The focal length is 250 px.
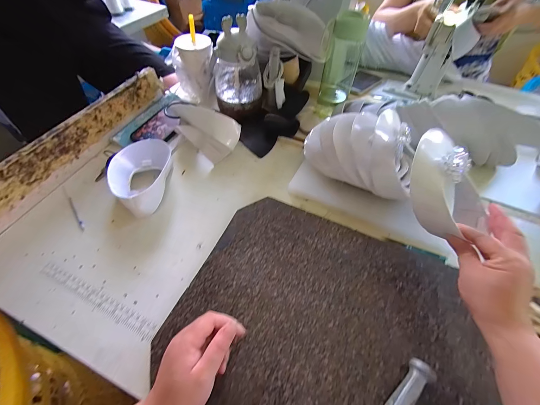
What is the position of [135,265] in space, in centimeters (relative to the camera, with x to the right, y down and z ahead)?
(-22.1, 10.3, 41.5)

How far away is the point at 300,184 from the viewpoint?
0.49m

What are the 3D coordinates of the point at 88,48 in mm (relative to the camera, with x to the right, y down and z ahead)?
(-527, -448, 727)

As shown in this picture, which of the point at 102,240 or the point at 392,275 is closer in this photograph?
the point at 392,275

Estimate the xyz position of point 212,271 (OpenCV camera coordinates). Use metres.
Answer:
(-0.090, 0.108, 0.392)

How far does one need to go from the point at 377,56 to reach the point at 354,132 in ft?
1.64

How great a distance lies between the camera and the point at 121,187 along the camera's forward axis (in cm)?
46.5

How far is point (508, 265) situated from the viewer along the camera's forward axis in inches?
10.71

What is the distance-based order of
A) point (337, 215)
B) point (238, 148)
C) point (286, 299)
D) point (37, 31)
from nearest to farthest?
point (286, 299) < point (337, 215) < point (238, 148) < point (37, 31)

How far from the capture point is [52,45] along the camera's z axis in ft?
2.12

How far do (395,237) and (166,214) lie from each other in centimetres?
42.0

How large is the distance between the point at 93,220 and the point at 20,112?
2.006 ft

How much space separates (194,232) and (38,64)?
70.5 cm

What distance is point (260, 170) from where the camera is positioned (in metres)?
0.54

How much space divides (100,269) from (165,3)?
183.6 cm

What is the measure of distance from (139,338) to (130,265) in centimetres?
11.7

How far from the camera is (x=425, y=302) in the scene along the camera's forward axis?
369 millimetres

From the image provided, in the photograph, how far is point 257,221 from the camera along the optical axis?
445 mm

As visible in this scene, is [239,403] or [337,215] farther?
[337,215]

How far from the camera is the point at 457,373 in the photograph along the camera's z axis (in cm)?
31.9

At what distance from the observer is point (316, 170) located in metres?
0.49

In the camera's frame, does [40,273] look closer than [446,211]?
No

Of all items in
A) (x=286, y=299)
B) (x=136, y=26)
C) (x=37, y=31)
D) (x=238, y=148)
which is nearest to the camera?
(x=286, y=299)
